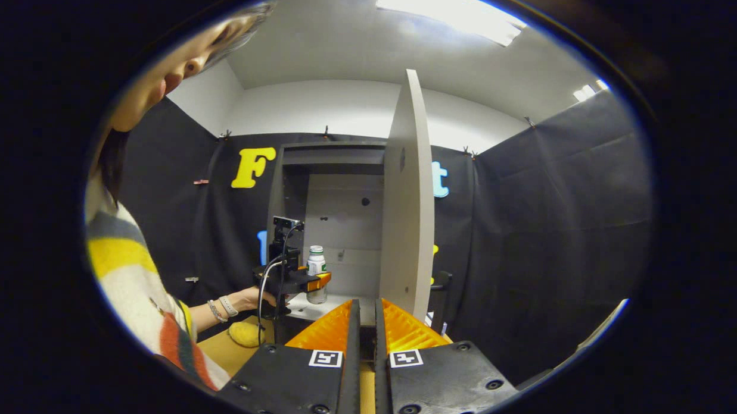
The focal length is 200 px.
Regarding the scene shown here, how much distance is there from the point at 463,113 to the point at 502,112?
2.640ft

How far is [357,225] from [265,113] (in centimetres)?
137.0

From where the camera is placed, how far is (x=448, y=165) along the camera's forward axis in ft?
3.98

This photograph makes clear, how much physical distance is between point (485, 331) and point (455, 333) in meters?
0.25

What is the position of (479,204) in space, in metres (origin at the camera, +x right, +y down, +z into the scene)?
(0.752, -0.022, 1.135)

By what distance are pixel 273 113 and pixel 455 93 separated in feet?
6.03

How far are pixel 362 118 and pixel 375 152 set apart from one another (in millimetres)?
959

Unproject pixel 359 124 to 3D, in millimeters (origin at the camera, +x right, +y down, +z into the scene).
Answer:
(-67, -718, 1338)

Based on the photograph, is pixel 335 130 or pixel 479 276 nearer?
pixel 479 276

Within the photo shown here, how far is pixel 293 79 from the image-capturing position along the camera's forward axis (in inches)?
55.76

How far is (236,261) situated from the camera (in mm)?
874

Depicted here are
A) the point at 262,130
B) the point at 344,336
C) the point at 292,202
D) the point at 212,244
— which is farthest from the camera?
the point at 262,130

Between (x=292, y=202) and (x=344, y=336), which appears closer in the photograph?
(x=344, y=336)

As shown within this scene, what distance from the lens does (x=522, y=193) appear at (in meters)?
0.81

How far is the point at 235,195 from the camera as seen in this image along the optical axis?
0.97 m

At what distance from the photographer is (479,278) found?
3.236ft

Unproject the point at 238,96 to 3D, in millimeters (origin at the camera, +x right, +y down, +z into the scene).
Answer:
(-1274, -1264, 1248)

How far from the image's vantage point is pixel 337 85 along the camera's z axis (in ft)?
4.74

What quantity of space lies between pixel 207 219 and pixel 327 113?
1.24 metres

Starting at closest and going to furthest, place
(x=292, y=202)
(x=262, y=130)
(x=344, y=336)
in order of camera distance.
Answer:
(x=344, y=336) → (x=292, y=202) → (x=262, y=130)

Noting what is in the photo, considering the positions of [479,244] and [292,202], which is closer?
[292,202]

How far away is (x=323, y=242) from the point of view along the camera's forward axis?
0.79 m

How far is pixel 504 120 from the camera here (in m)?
1.59
